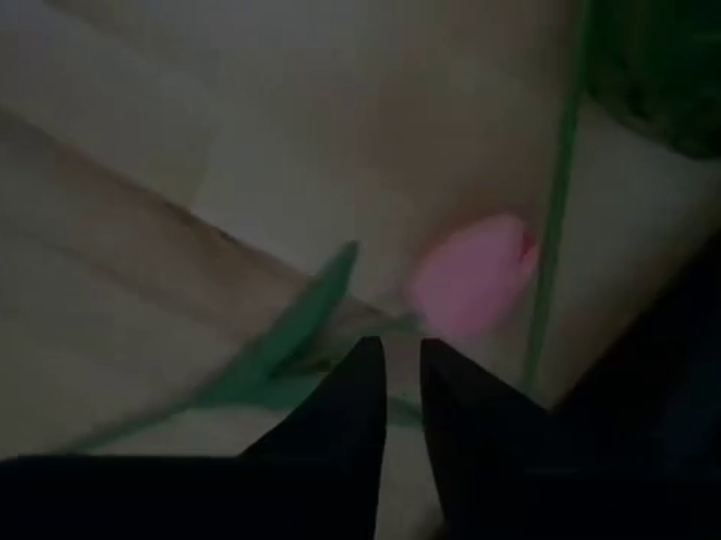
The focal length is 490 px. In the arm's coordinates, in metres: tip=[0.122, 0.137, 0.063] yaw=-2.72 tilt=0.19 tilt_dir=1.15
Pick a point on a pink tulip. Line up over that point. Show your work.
Pink tulip: pixel (476, 281)
Going straight down, the gripper lands at: (418, 229)
Error right in the image ≈ 0.021 m
Error up in the image ≈ -0.014 m
Image right, in the arm's axes = (cos(yaw), sin(yaw)) = (cos(-2.72), sin(-2.72)) = (-0.912, -0.409)
Image up, in the arm's axes = (-sin(yaw), cos(yaw)) = (0.409, -0.912)
Move = error right * image right + error up * image up = 0.021 * (-0.912, -0.409) + (-0.014) * (0.409, -0.912) = (-0.025, 0.004) m
New position = tip + move = (0.122, 0.137) + (-0.025, 0.004) = (0.097, 0.141) m
Distance to move = sqrt((-0.025)^2 + 0.004^2) = 0.025 m
Lined up already (within 0.02 m)? 0.025 >= 0.02, so no
